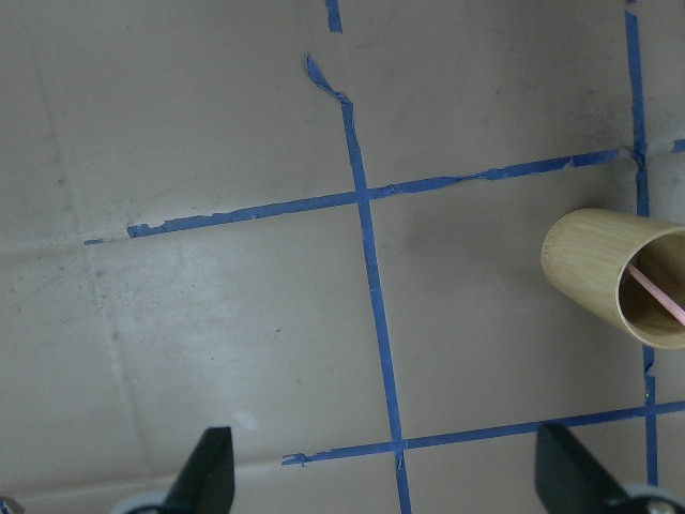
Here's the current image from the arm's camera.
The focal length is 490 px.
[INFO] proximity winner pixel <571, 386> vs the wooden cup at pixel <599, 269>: The wooden cup at pixel <599, 269>
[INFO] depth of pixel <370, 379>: 45.7 cm
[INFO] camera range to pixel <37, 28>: 40.6 cm
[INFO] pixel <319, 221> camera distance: 43.2 cm
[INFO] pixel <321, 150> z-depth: 42.0 cm
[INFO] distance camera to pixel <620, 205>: 42.4 cm
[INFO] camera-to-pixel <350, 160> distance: 42.2 cm
